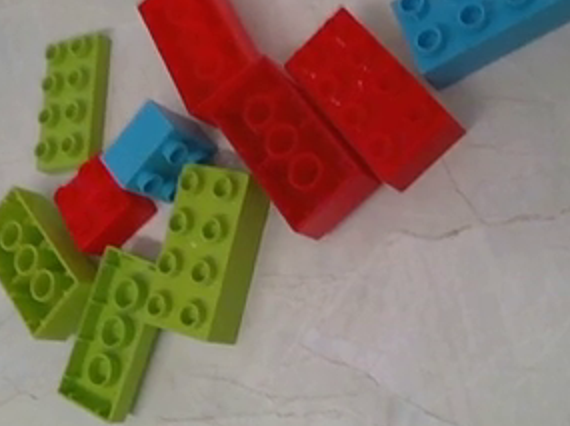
Operator: How long is the lime green lego at [115, 343] at its longest point? Tell me briefly.
Robot: Roughly 6.3 cm.
Operator: For this image, determine the depth of the small lime green brick at [35, 259]. Tell me briefly.
Robot: About 33.2 cm.
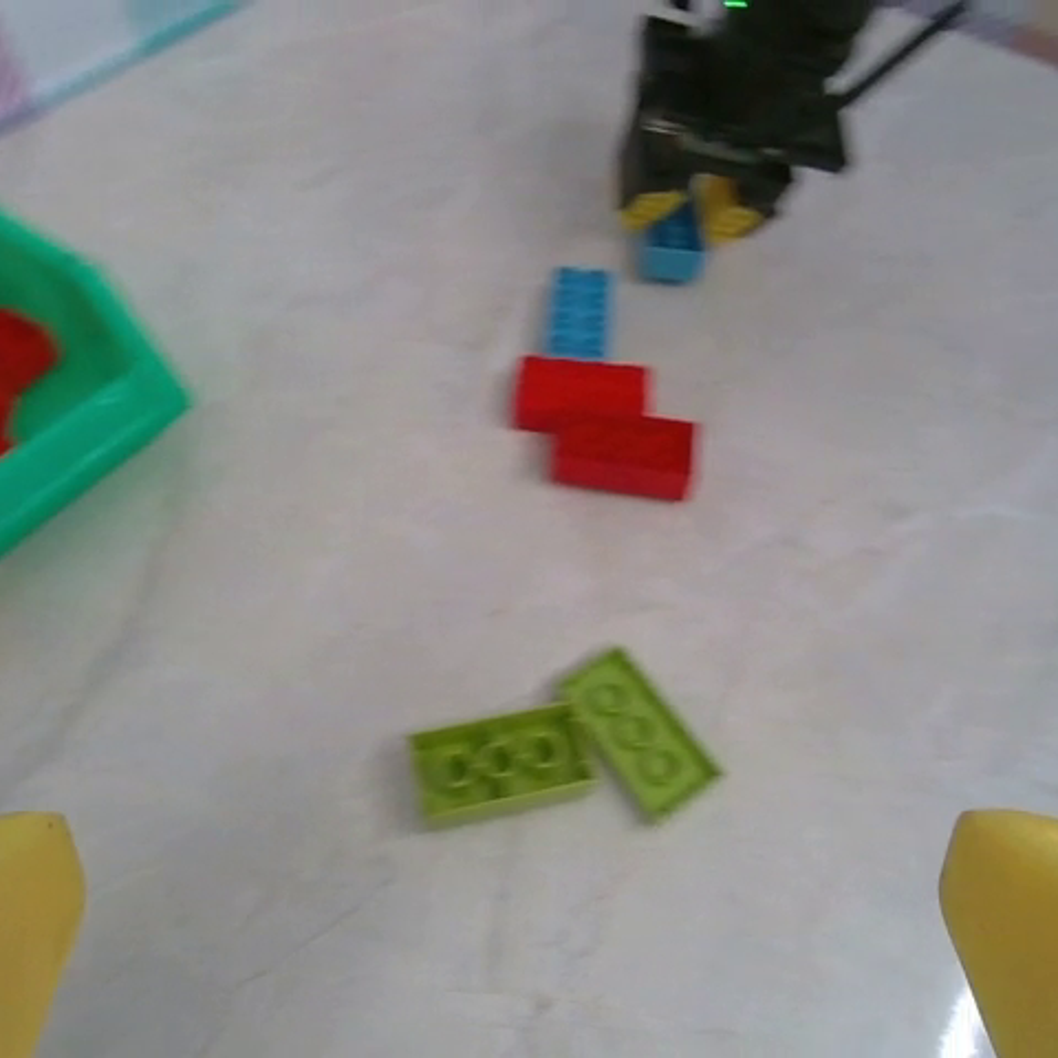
Operator: For this image, determine the depth of the blue lego at [583, 292]. Tell me briefly.
Robot: About 44.2 cm.
